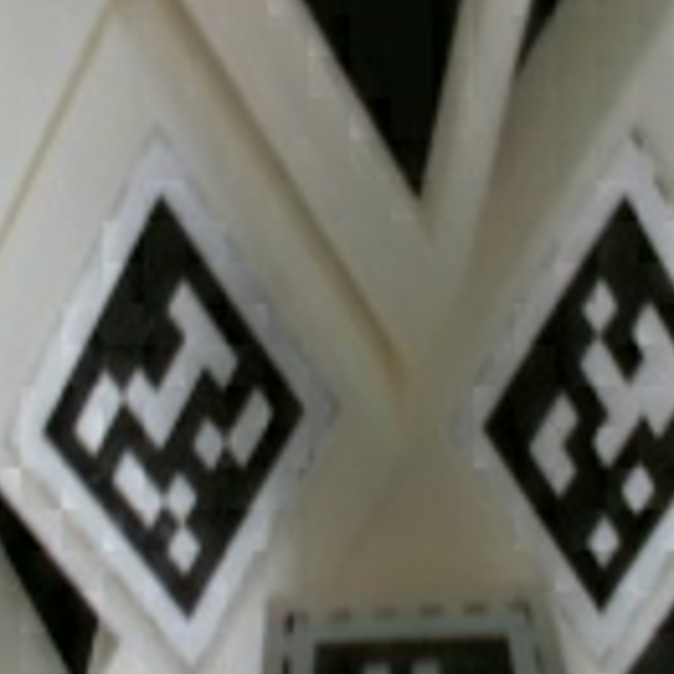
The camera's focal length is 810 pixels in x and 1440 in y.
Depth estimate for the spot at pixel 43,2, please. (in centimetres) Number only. 8.0
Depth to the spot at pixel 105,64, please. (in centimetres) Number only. 8.2
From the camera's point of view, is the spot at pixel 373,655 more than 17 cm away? No.
